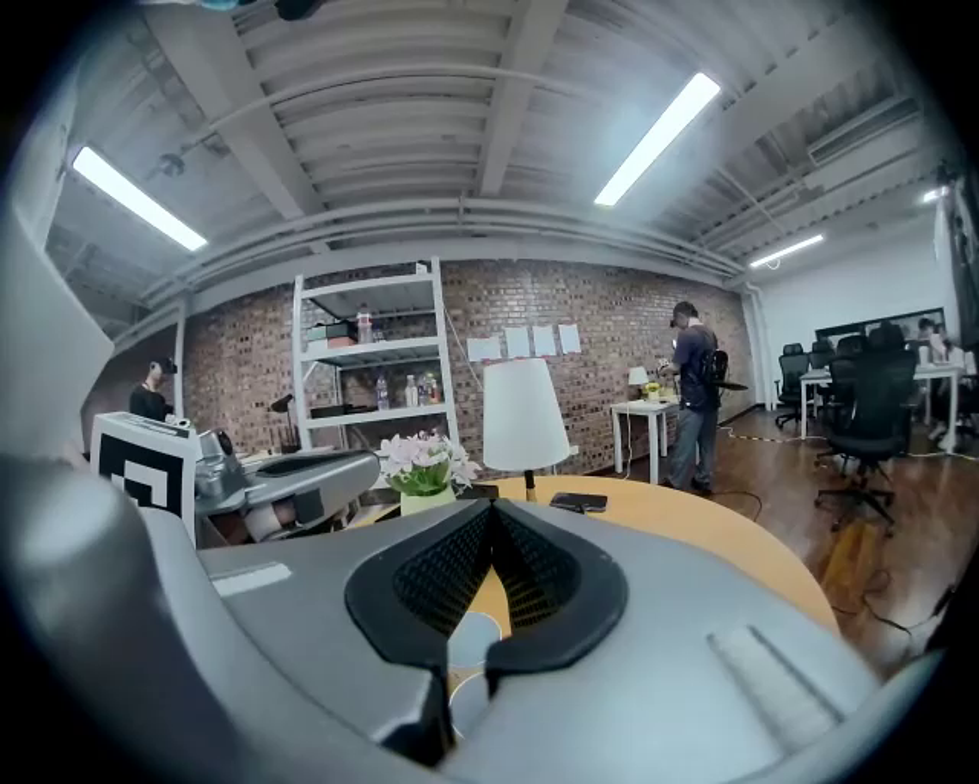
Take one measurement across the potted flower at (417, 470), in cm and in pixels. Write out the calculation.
True span ~ 17.1 cm
Opposite edges: (386, 479), (467, 456)
Apparent span = sqrt((467 - 386)**2 + (479 - 456)**2) = 84 px
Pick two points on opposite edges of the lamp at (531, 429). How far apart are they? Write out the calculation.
True span ~ 13.0 cm
Opposite edges: (484, 429), (563, 429)
Apparent span = 563 - 484 = 79 px
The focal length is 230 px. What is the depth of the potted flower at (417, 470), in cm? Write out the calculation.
Distance = focal length * true span / apparent span = 230 * 17.1 / 84 = 46.8 cm
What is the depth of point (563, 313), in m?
2.213
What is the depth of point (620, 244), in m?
2.145
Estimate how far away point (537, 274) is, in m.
2.181
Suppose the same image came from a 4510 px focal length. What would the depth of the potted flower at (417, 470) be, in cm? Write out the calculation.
Distance = focal length * true span / apparent span = 4510 * 17.1 / 84 = 918.1 cm
